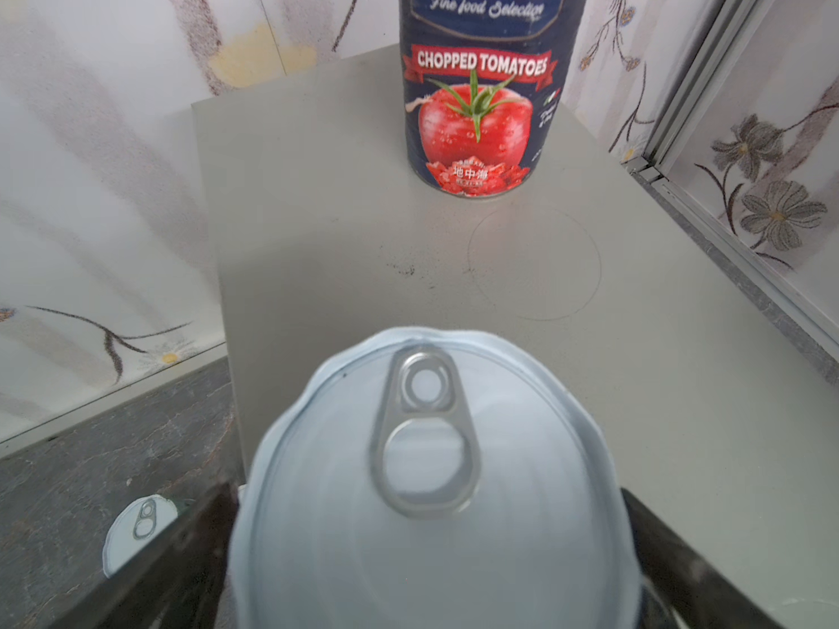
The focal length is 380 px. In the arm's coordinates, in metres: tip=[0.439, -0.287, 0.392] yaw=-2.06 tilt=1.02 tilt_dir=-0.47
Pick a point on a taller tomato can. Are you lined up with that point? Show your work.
Taller tomato can: pixel (491, 10)
Spot straight below the gripper: (416, 504)
Gap right in the picture ≈ 0.027 m
Gap up in the picture ≈ 0.131 m
Picture right, in the arm's axes = (cos(yaw), sin(yaw)) = (cos(-2.06), sin(-2.06)) = (-0.470, -0.883)
Picture up, in the arm's axes = (-sin(yaw), cos(yaw)) = (0.883, -0.470)
Move = gap right × picture right + gap up × picture up = 0.027 × (-0.470, -0.883) + 0.131 × (0.883, -0.470) = (0.103, -0.085) m
Target = tip + move = (0.439, -0.287) + (0.103, -0.085) = (0.542, -0.372) m
Length of the move = √(0.103² + (-0.085)²) = 0.134 m
Lined up (within 0.02 m)? 0.134 ≥ 0.02, so no
